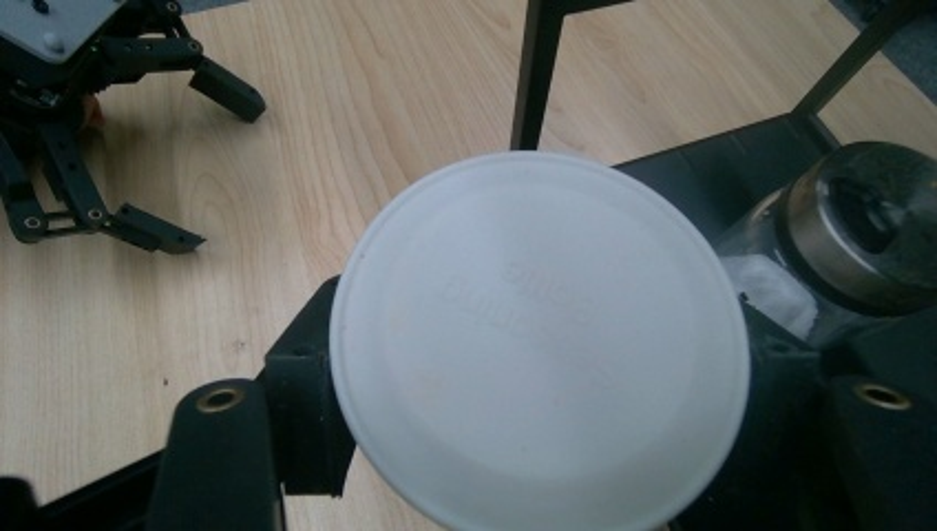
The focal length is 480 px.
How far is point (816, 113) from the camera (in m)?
0.296
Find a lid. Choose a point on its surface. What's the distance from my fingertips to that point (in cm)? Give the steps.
Where the fingertips would meet: pixel (506, 294), depth ~ 11.2 cm
Lid: pixel (860, 209), depth ~ 14.8 cm
Forward = object depth - fingertip depth = 14.8 - 11.2 = 3.6 cm
Right of the fingertips ~ 11.3 cm
Down from the fingertips ~ -2.4 cm
Distance = sqrt(forward**2 + right**2 + down**2) = sqrt(3.6**2 + 11.3**2 + (-2.4)**2) = 12.1 cm
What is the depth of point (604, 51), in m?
0.343
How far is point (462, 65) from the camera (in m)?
0.335
